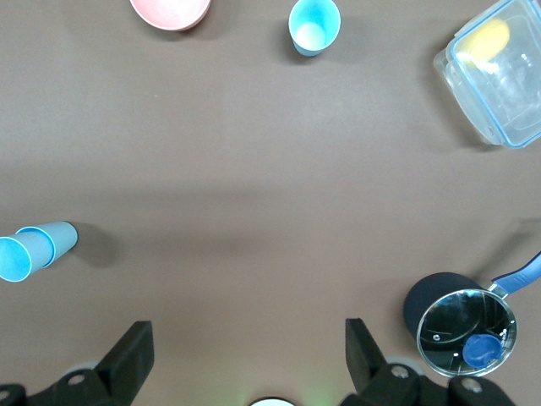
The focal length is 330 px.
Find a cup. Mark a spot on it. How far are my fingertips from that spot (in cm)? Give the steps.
Where the fingertips would meet: at (251, 323), depth ≈ 16.4 cm
Cup: at (314, 19), depth ≈ 53.1 cm
Ahead = object depth − fingertip depth = 53.1 − 16.4 = 36.7 cm
Right of the fingertips ≈ 8.0 cm
Down from the fingertips ≈ -36.3 cm
Straight-line distance = √(ahead² + right² + down²) = √(36.7² + 8.0² + (-36.3)²) = 52.2 cm
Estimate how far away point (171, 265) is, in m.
0.647
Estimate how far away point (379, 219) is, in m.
0.613
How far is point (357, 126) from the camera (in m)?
0.582
